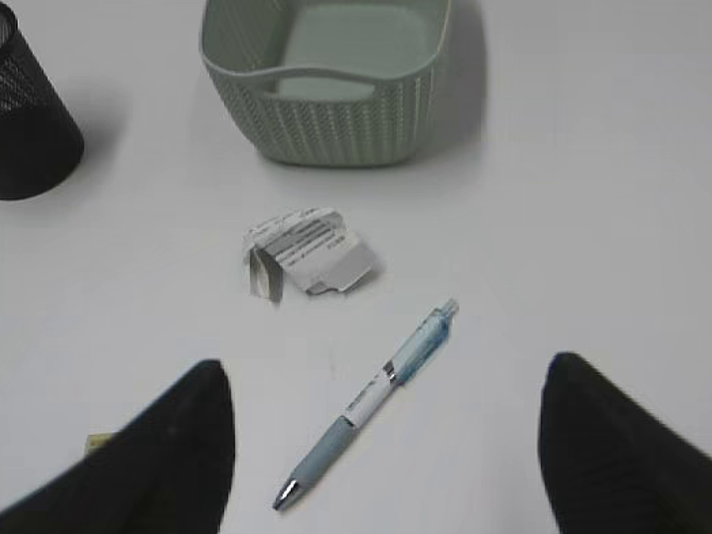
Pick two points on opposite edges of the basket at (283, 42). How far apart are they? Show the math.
Actual size: about 13.4 cm
Edge pixels: (205, 66), (443, 66)
Size in the image = 443 - 205 = 238 px
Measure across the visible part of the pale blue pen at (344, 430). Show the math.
Actual size: about 14.5 cm
Edge pixels: (275, 508), (457, 304)
Size in the image = sqrt((457 - 275)^2 + (508 - 304)^2) = 273 px
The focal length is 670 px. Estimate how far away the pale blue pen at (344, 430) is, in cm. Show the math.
Distance = focal length * actual size / size in the image = 670 * 14.5 / 273 = 35.6 cm
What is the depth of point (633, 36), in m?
0.506
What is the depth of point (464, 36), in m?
0.516
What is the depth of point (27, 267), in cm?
41.2
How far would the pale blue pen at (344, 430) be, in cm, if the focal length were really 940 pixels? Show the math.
Distance = focal length * actual size / size in the image = 940 * 14.5 / 273 = 49.9 cm
